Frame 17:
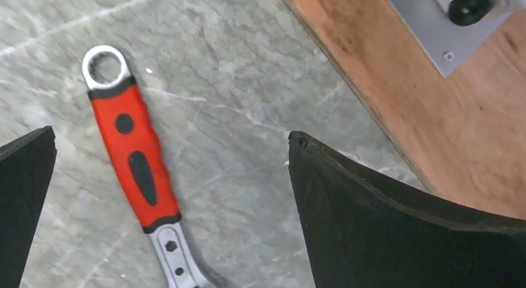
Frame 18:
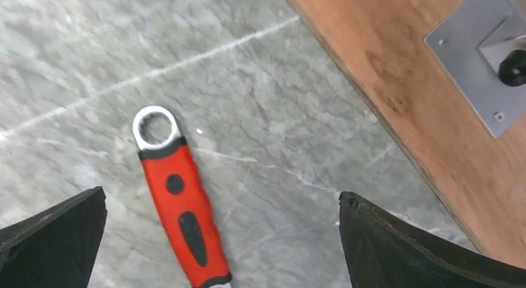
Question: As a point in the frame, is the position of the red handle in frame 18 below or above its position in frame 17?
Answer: below

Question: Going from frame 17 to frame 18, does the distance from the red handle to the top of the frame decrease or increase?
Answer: increase

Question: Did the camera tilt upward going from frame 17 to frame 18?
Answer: yes

